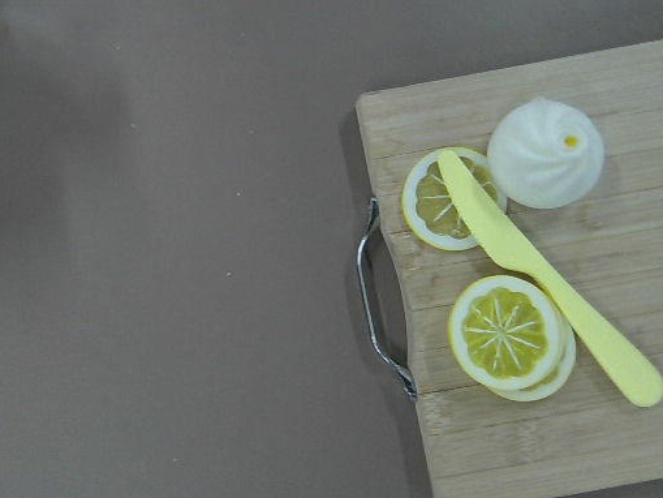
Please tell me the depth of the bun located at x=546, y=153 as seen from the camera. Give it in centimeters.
31 centimeters
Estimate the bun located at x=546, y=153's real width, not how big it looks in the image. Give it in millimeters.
58 millimeters
